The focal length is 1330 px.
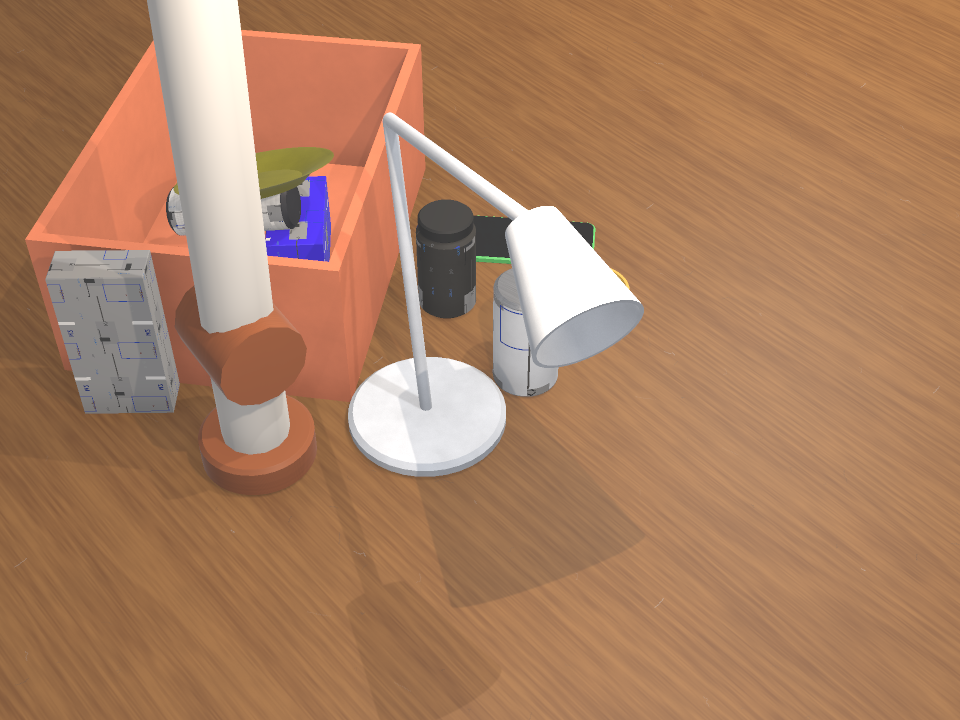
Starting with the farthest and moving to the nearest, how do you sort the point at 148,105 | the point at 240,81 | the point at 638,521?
the point at 148,105 → the point at 638,521 → the point at 240,81

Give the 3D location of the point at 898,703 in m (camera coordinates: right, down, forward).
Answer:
(0.339, 0.278, 1.078)

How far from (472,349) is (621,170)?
36.2 centimetres

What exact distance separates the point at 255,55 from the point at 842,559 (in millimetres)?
853

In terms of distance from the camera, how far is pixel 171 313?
1.278 meters

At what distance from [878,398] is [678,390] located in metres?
0.199

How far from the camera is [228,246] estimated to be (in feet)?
3.480

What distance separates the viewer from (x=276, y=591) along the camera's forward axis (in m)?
1.159

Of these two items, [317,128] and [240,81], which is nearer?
[240,81]

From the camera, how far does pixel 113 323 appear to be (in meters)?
1.231

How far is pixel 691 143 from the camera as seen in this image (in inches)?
64.87

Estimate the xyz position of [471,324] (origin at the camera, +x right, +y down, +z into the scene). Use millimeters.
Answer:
(-9, -38, 1408)

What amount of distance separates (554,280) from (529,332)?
38 mm

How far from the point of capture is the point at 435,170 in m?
1.608

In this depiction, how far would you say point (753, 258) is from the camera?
1.486m

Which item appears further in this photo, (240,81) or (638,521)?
(638,521)

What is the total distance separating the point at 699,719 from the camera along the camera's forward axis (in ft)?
3.503
